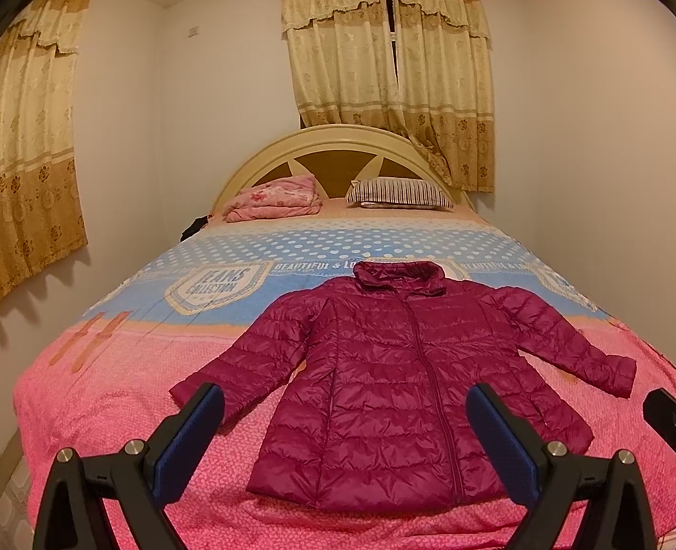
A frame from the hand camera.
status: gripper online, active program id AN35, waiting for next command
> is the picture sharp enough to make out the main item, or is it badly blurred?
it's sharp enough to make out the main item clearly.
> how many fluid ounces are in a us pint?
there are 16 us fluid ounces in a us pint.
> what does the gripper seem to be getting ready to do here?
probably fold or pick up the jacket
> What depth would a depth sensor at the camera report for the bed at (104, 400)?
Around 0.36m.
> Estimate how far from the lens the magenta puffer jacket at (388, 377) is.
Around 0.41m.
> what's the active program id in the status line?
the active program id is AN35.
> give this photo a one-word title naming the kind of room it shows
bedroom
